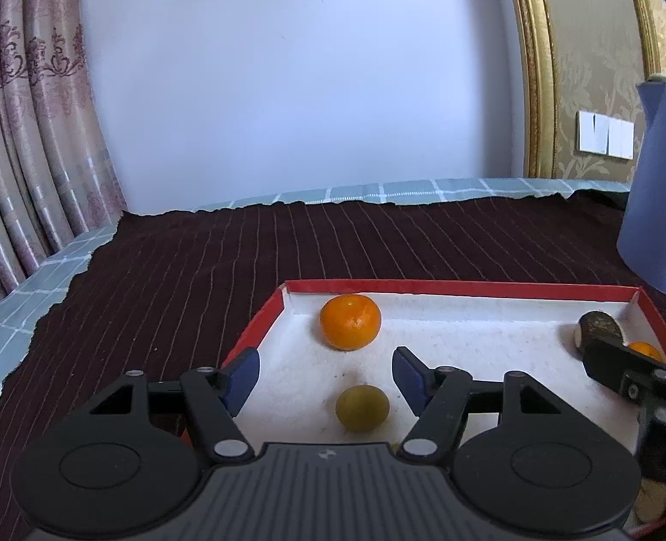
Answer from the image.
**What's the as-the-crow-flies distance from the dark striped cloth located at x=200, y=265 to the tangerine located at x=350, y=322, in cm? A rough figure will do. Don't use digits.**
Twenty-four centimetres

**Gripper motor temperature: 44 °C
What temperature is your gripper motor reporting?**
Your gripper motor is reporting 44 °C.

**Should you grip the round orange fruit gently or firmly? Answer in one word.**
Gently

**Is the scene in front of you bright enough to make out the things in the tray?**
Yes, the scene is lit well enough to see them clearly.

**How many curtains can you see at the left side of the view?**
You can see one curtain there.

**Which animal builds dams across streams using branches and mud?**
The beaver builds dams across streams.

